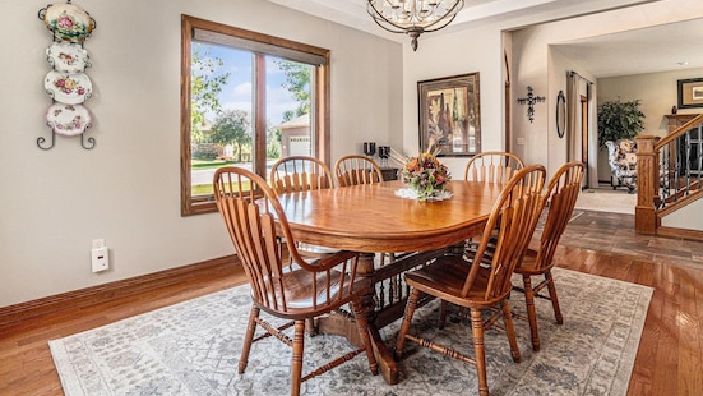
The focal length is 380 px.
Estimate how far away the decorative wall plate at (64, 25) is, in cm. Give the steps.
Edge pixels: (44, 22), (95, 22)
Actual size: about 33.3 cm
Apparent size = 95 - 44 = 51 px
Distance from the camera = focal length * actual size / apparent size = 380 * 33.3 / 51 = 248.1 cm
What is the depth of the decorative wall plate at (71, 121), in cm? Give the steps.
Edge pixels: (45, 118), (91, 118)
Actual size: about 30.0 cm
Apparent size = 91 - 45 = 46 px
Distance from the camera = focal length * actual size / apparent size = 380 * 30.0 / 46 = 247.8 cm
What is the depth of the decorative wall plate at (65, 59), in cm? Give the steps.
Edge pixels: (46, 57), (89, 57)
Actual size: about 27.4 cm
Apparent size = 89 - 46 = 43 px
Distance from the camera = focal length * actual size / apparent size = 380 * 27.4 / 43 = 242.1 cm
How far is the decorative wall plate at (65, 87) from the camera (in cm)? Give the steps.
Edge pixels: (44, 87), (92, 87)
Actual size: about 31.6 cm
Apparent size = 92 - 44 = 48 px
Distance from the camera = focal length * actual size / apparent size = 380 * 31.6 / 48 = 250.2 cm
